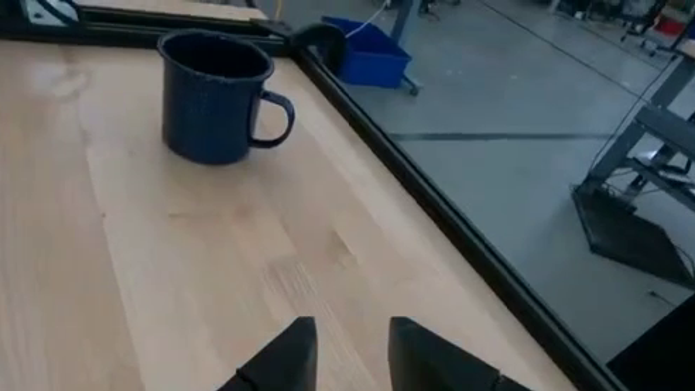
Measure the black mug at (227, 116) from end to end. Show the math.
Physical span ≈ 11.9 cm
Edges: (224, 34), (230, 162)
Span in pixels = √((230 − 224)² + (162 − 34)²) = 128 px
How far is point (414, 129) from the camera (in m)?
2.455
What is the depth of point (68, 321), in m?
0.280
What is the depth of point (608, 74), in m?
4.266
